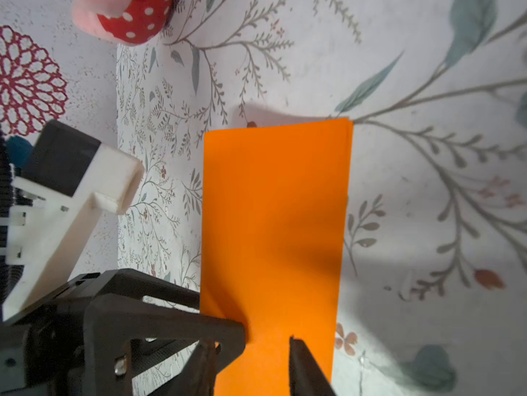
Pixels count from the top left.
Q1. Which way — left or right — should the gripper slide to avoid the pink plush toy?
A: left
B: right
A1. B

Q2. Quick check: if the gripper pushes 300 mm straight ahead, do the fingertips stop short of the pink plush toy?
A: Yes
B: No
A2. B

